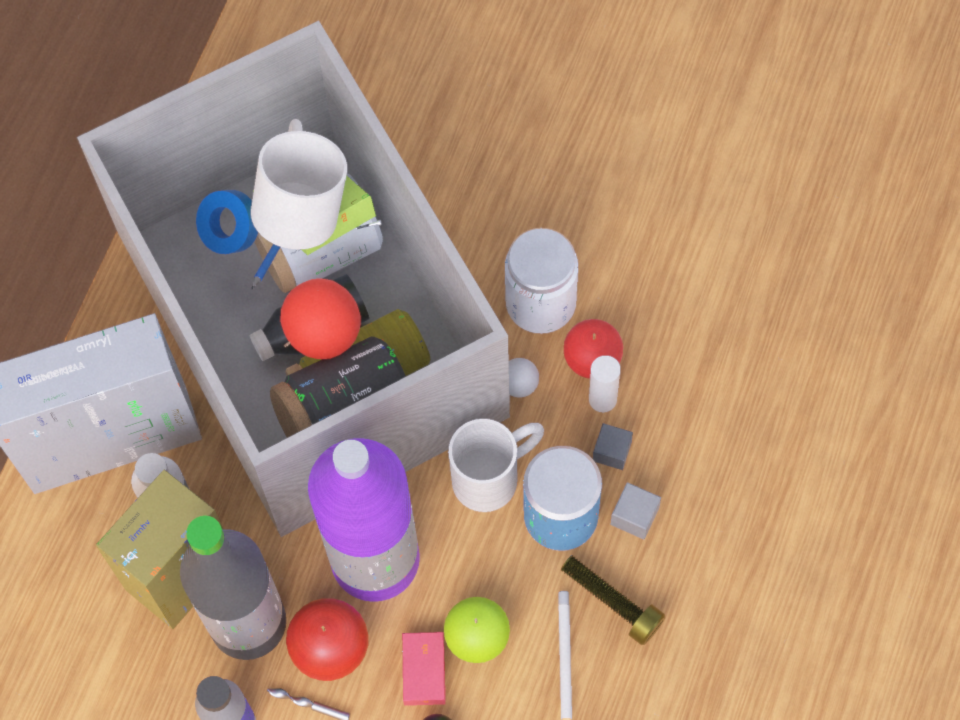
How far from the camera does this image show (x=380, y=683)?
2051 millimetres

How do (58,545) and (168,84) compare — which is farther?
(168,84)

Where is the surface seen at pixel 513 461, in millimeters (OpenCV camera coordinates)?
(32, 97, 2035)

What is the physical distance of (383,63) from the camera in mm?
2301

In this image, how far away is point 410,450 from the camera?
6.826 feet

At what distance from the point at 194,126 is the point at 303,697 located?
22.48 inches

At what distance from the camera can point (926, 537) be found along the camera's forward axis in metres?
2.092

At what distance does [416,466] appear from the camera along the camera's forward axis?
213.1 centimetres

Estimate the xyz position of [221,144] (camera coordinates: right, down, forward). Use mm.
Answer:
(-263, -220, 2160)

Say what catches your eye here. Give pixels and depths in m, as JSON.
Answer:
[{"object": "can", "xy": [562, 497], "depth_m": 2.000}, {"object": "bottle", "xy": [221, 700], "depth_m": 1.905}]

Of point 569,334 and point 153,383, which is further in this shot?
point 569,334

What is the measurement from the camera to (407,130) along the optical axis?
2270mm

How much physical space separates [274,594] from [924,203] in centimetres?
80.1

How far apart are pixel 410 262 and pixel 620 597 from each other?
0.417m

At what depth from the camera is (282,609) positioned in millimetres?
2043

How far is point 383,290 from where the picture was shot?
7.215 ft

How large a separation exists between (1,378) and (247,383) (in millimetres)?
287

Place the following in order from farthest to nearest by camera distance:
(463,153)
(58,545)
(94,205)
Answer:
(94,205)
(463,153)
(58,545)
